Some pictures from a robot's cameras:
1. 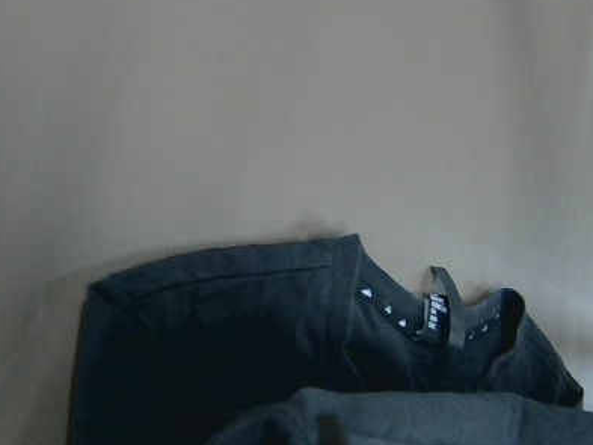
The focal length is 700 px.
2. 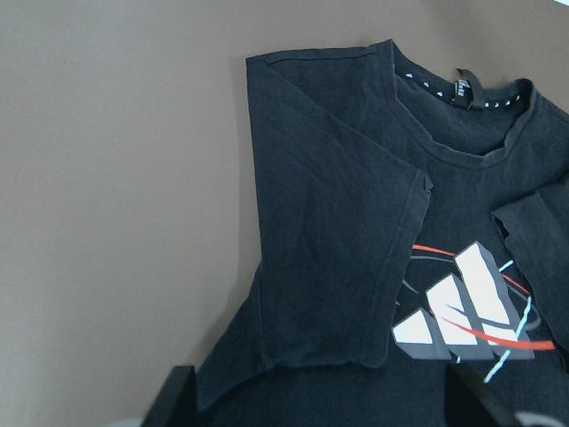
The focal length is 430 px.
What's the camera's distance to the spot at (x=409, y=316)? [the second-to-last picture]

About 0.358 meters from the camera.

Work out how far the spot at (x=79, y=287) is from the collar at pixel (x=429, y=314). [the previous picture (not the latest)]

My estimate is 0.203 meters.

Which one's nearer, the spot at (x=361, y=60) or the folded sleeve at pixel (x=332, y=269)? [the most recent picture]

The closer one is the folded sleeve at pixel (x=332, y=269).

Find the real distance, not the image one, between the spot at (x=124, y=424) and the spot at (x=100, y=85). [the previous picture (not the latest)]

Best guess: 0.117 meters.

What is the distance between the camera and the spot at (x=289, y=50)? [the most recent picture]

I'd say 0.399 meters.

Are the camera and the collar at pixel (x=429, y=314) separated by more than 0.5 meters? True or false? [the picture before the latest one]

false

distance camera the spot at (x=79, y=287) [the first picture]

Looks like 0.223 meters.

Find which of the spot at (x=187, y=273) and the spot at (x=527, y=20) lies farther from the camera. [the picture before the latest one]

The spot at (x=527, y=20), it's more distant.

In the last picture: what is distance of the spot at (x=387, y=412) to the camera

Around 0.318 meters.

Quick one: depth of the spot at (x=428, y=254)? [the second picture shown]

The depth is 0.377 meters.

